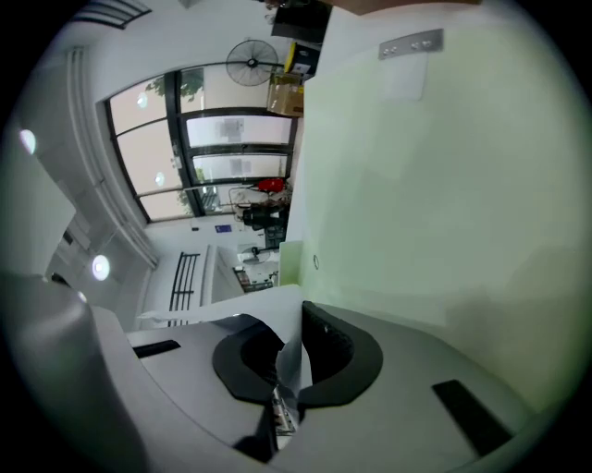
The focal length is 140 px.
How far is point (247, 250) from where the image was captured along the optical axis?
13.572 ft

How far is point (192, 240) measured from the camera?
11.649 feet

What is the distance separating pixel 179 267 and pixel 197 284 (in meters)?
1.201

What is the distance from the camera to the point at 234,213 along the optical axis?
349.3 cm

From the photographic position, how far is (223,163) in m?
2.665

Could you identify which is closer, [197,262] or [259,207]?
[259,207]

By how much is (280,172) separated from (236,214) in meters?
1.564

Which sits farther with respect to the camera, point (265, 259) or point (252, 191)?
point (265, 259)

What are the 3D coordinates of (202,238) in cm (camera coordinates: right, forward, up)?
(-297.3, 361.3, -9.1)

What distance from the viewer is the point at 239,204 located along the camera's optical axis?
114.80 inches

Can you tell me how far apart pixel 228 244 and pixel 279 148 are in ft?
10.267

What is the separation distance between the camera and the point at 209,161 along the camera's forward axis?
2533mm

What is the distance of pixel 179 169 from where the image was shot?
234.8 cm

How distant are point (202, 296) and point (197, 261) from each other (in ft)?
4.270

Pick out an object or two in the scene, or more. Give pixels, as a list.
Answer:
- paper (288, 359)

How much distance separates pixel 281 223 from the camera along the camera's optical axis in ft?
8.487

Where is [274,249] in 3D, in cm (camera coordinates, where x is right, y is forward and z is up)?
(-77.5, 375.0, -38.7)

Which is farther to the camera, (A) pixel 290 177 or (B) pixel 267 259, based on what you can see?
(B) pixel 267 259
